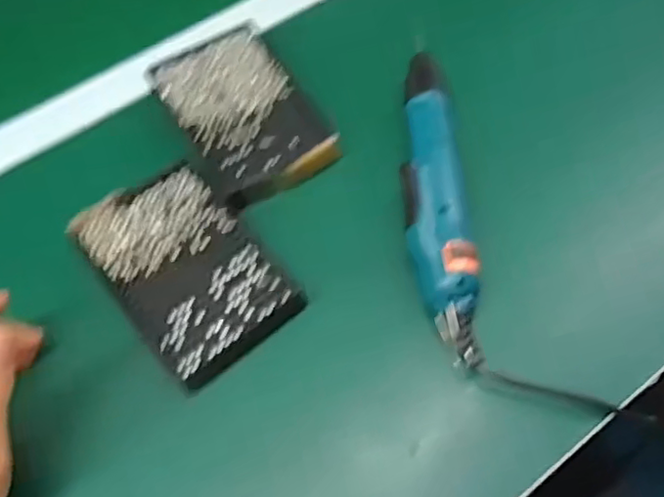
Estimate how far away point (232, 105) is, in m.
0.44
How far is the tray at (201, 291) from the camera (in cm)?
39.5
